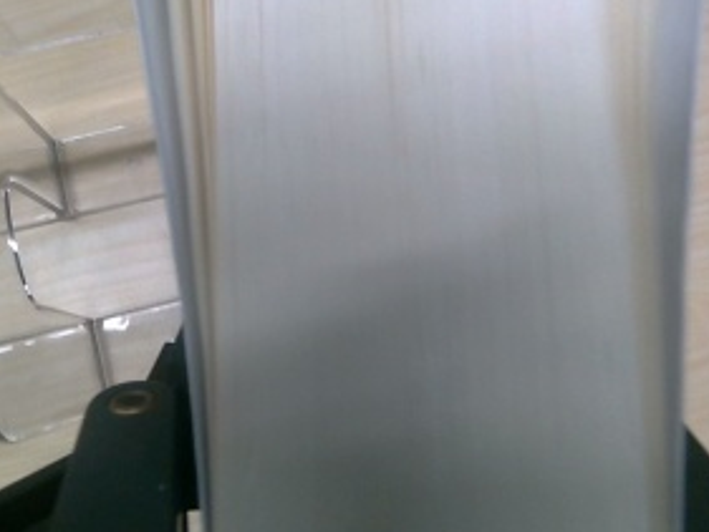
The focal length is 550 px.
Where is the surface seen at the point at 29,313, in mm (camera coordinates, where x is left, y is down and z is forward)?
(162, 24, 255)

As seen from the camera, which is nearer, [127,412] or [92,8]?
[127,412]

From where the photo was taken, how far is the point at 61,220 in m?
0.264

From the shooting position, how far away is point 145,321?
0.869 feet

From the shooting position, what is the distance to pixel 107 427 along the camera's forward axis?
0.068 m

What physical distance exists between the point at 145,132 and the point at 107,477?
252 mm

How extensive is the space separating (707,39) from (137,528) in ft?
1.323

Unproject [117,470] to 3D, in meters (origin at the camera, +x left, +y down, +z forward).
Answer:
(0.028, 0.024, 0.061)

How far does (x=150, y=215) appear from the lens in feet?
0.894

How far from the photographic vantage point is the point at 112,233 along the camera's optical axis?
10.56 inches

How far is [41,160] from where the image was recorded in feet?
0.875

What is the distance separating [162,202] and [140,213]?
13 millimetres

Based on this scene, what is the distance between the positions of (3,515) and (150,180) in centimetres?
23.8

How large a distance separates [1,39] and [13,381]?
180mm

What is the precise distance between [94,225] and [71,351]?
0.212 feet

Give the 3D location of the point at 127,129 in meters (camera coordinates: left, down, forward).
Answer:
(0.119, -0.072, 0.277)

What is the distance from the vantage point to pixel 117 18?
28.3cm

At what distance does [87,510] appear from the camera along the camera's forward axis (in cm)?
5.4

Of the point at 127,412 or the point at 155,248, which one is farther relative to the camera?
the point at 155,248

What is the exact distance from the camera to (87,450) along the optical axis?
64 mm
